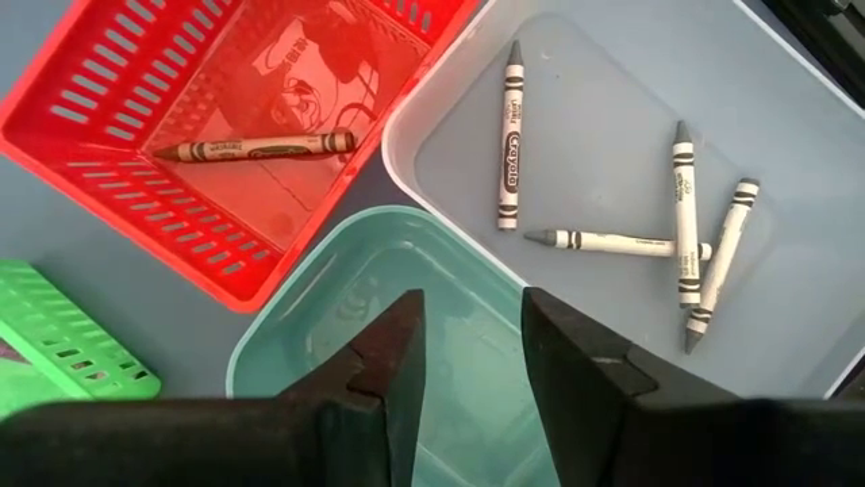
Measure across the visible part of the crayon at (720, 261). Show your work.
Real size ≈ 8.9 cm
Edges: (687, 351), (752, 179)
Size in the image = √((752 − 687)² + (351 − 179)²) = 184 px
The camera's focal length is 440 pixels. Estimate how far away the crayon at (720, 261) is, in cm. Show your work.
Distance from the camera = focal length × real size ÷ size in the image = 440 × 8.9 ÷ 184 = 21.3 cm
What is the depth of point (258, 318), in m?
0.153
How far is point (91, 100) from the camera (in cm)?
17.2
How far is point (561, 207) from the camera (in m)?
0.214
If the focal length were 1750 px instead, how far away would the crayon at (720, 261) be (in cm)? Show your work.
Distance from the camera = focal length × real size ÷ size in the image = 1750 × 8.9 ÷ 184 = 84.6 cm
